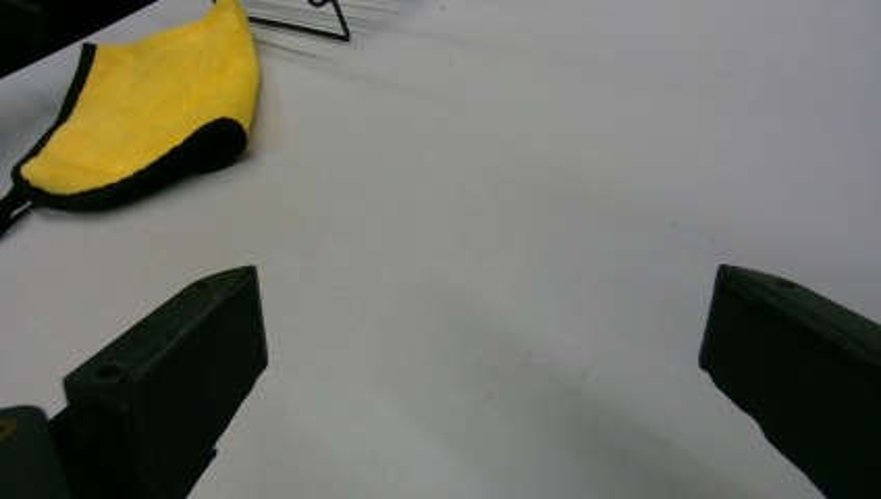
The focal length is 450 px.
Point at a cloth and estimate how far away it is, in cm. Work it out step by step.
Pixel: (146, 115)
Edge pixels: (34, 146), (259, 71)
Apparent size = √((259 − 34)² + (146 − 71)²) = 237 px
Physical size ≈ 16.0 cm
Depth = focal length × physical size / apparent size = 450 × 16.0 / 237 = 30.4 cm
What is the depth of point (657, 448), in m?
0.13
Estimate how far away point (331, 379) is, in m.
0.17
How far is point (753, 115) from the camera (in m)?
0.20
